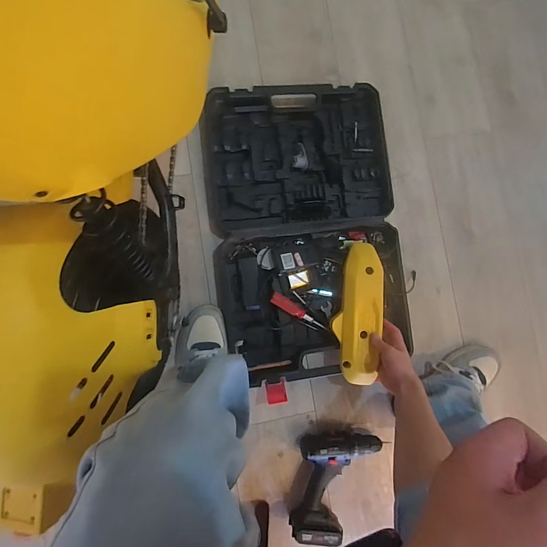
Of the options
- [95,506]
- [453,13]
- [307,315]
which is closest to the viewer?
[95,506]

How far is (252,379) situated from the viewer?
69.7 cm

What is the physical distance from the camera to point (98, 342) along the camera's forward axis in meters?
0.380

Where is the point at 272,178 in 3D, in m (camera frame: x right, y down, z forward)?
(-0.002, -0.222, 0.745)

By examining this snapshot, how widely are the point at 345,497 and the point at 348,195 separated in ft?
2.279

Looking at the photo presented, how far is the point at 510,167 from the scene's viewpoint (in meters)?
0.823

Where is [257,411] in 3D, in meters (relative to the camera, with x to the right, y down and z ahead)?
(-0.037, 0.307, 0.732)

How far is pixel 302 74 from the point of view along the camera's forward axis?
2.508 feet

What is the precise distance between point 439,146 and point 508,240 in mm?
291

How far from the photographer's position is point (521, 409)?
32.84 inches

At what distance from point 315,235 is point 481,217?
0.433 meters

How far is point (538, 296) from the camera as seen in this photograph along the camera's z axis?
0.817m

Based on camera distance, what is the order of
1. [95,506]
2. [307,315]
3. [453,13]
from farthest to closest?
[453,13] > [307,315] > [95,506]

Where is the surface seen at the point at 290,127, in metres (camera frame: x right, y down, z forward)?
(0.040, -0.344, 0.748)

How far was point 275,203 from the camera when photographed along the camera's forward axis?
751 millimetres

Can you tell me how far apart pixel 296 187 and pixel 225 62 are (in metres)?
0.337

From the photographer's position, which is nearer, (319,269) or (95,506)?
(95,506)

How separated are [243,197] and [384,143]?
0.357m

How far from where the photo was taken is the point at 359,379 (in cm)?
69.1

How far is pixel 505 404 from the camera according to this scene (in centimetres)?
81.9

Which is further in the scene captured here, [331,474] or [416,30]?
[416,30]

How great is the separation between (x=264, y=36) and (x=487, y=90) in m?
0.584
